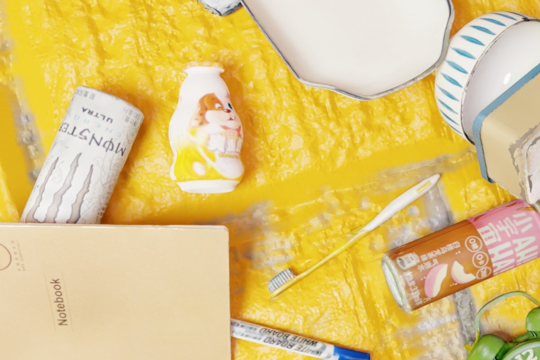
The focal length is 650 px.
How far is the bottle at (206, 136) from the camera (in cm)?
55.6
